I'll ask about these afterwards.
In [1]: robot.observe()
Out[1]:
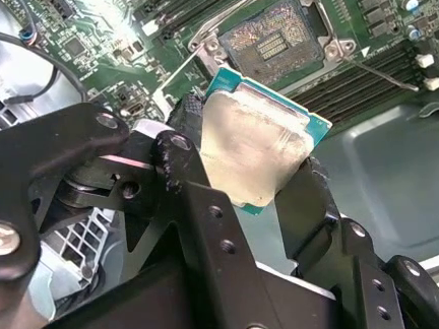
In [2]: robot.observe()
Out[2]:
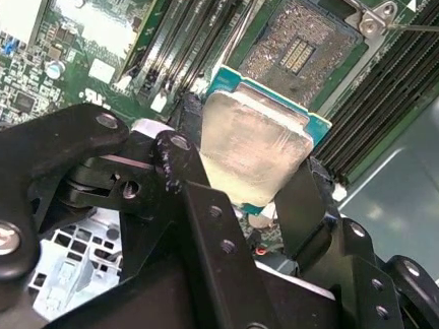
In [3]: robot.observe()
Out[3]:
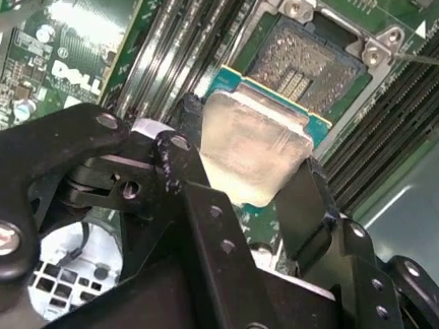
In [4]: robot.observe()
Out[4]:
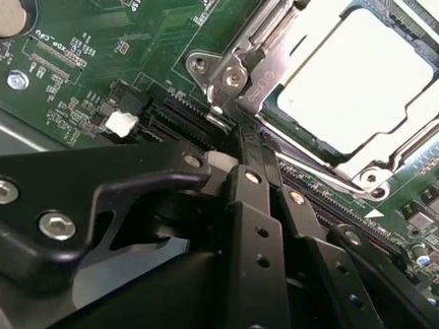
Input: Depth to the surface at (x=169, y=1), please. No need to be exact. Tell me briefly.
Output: Approximately 14 cm.
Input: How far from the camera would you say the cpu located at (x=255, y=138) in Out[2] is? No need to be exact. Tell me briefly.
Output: 14 cm or so.
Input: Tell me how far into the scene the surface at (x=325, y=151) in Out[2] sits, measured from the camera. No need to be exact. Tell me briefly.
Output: Estimated at 27 cm.
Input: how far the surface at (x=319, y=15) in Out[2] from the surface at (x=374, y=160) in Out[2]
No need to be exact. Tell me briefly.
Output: About 11 cm, straight-line.
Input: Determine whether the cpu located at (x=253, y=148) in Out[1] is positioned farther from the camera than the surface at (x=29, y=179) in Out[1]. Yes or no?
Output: yes
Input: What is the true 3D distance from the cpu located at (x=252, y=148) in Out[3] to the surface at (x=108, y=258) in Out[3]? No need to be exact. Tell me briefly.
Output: Estimated: 20 cm.
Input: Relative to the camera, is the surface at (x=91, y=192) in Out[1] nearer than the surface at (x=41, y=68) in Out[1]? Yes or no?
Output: yes
